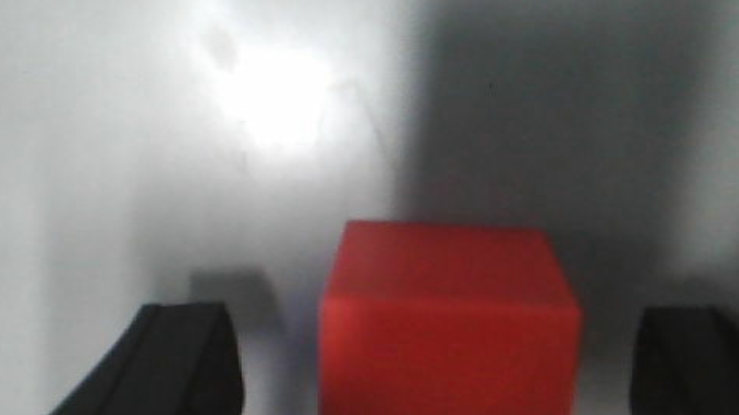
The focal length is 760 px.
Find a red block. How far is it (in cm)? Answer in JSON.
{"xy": [448, 322], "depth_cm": 11.1}
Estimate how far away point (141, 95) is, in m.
0.145
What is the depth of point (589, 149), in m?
0.142
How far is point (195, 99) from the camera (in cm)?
14.4
